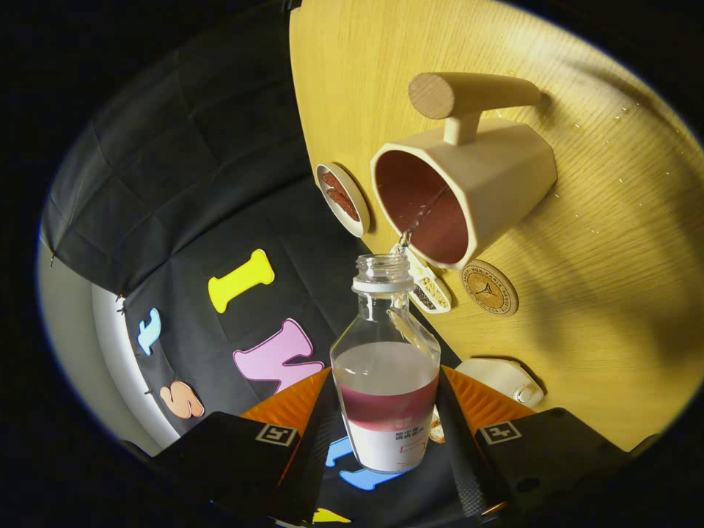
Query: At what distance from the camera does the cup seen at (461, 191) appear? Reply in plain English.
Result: 0.080 m.
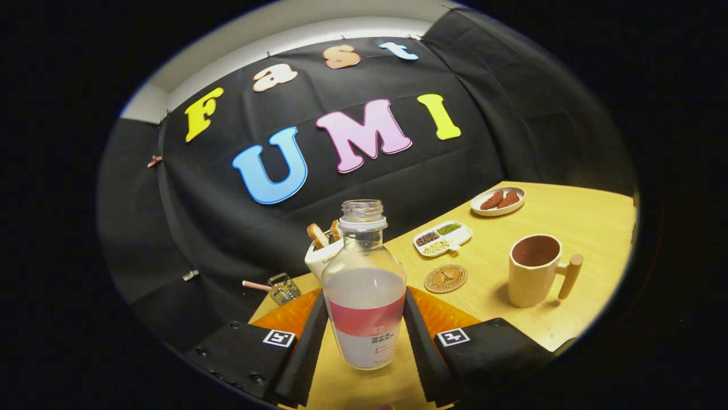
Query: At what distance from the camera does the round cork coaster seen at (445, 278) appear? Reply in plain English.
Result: 0.330 m.
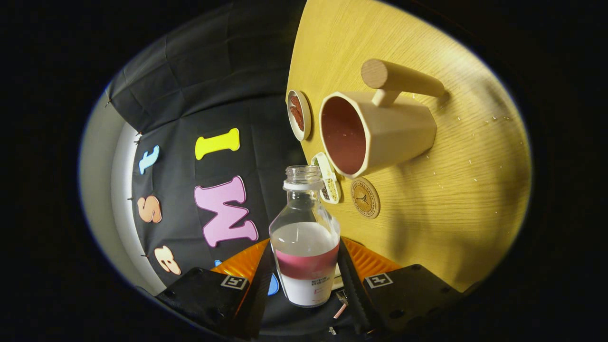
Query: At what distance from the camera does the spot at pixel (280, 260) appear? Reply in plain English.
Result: 0.110 m.
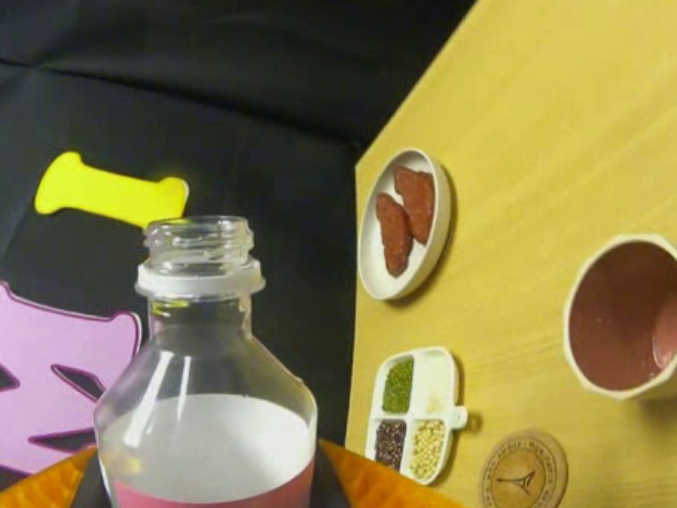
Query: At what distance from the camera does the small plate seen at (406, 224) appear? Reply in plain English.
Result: 0.682 m.
